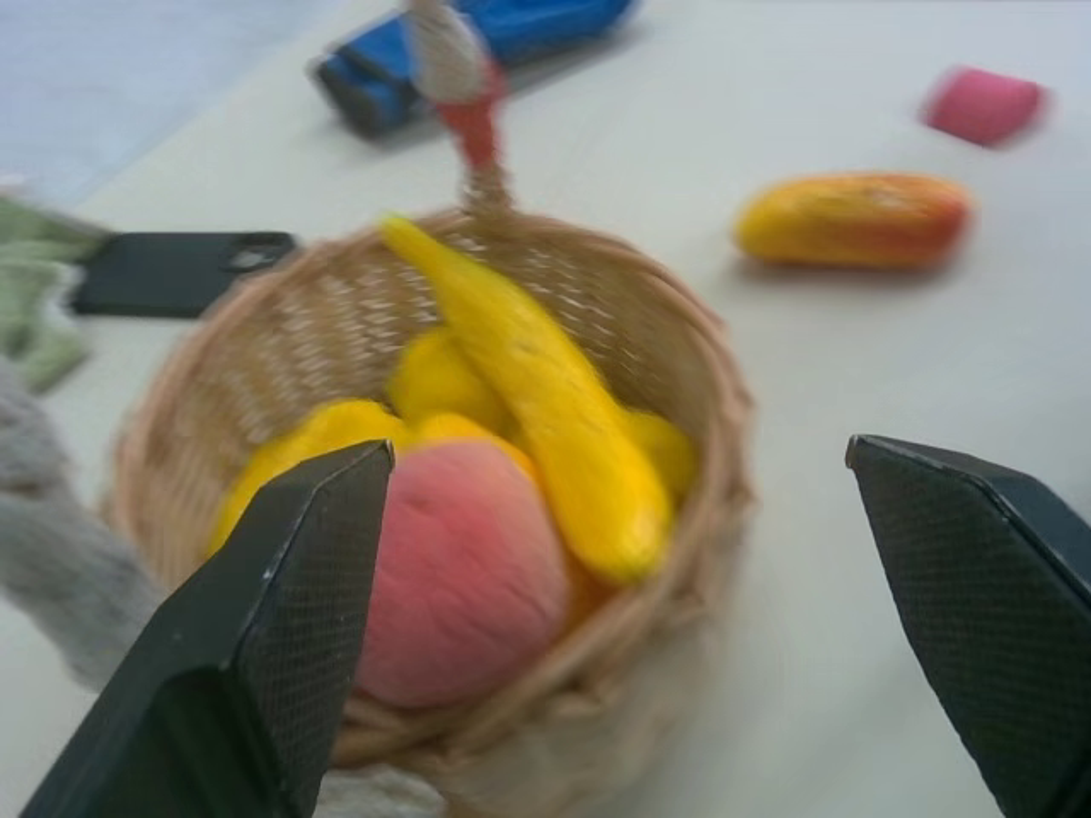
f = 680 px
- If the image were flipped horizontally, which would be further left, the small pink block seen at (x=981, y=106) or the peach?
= the small pink block
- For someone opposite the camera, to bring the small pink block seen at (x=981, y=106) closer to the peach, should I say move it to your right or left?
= right
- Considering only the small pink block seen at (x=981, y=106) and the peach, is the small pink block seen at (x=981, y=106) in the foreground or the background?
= the background
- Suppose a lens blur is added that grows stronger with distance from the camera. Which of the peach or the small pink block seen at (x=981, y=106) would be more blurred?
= the small pink block
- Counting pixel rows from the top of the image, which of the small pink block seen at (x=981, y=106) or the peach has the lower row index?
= the small pink block
